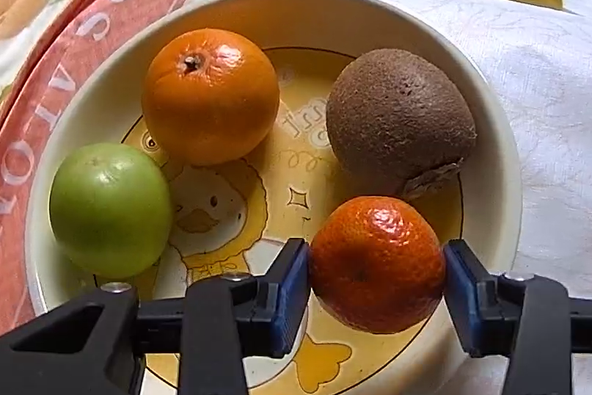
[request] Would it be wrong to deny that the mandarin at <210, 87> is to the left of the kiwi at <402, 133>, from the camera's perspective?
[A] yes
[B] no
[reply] A
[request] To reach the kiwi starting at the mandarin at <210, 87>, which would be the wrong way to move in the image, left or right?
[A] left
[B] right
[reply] A
